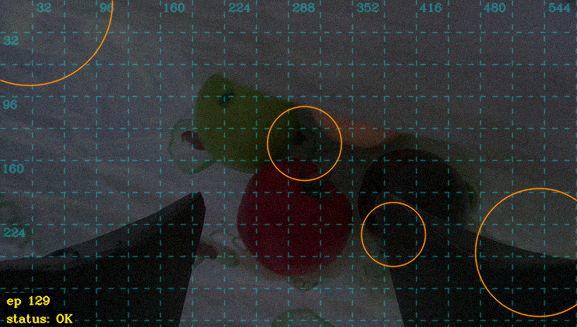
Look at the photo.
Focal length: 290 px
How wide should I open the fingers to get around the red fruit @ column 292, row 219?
Roughly 76 mm.
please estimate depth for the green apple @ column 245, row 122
Roughly 198 mm.
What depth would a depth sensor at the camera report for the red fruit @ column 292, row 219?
Roughly 177 mm.
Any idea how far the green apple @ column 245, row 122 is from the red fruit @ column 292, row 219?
Roughly 72 mm.
